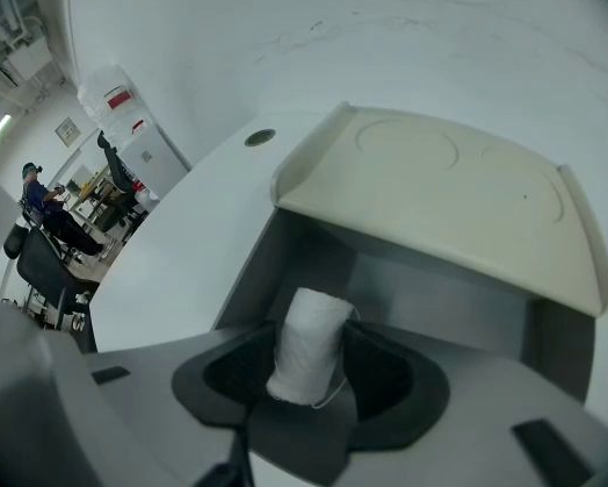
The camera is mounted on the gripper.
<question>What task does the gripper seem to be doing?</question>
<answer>Handling a white roll at an open bin</answer>
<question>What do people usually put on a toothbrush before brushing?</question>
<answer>Toothpaste</answer>
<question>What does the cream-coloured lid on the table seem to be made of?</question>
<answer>It seems to be made of plastic.</answer>
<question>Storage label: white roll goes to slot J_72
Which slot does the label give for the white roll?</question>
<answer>The label gives slot J_72 for the white roll.</answer>
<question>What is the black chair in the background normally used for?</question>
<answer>It is normally used for sitting on, such as at a desk.</answer>
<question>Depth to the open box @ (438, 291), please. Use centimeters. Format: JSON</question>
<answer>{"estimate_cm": 11.1}</answer>
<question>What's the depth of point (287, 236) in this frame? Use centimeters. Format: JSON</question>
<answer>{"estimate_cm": 12.8}</answer>
